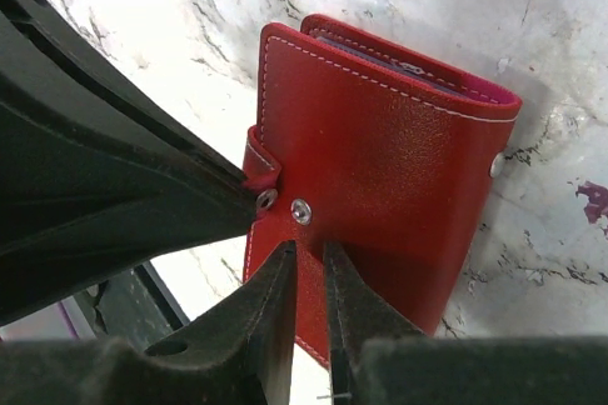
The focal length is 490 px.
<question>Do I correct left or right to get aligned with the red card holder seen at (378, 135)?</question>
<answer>Right</answer>
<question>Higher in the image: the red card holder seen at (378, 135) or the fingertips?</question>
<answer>The red card holder seen at (378, 135)</answer>
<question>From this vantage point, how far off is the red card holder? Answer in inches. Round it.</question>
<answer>5 inches</answer>
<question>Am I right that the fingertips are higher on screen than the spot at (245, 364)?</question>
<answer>Yes</answer>
